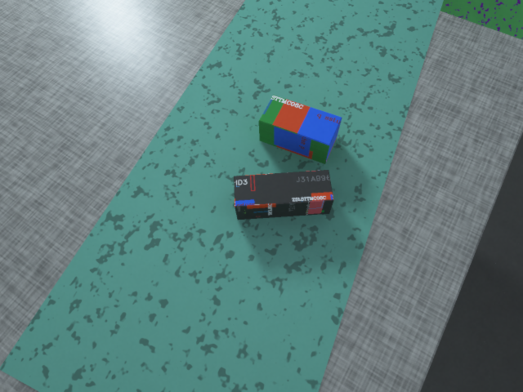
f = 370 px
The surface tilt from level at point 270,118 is 0 degrees.
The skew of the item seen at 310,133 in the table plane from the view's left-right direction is 24 degrees.
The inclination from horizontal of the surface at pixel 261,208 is 88 degrees.
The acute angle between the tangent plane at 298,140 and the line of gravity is 0 degrees.
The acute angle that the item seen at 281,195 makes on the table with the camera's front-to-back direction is 89 degrees.
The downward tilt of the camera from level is 63 degrees.
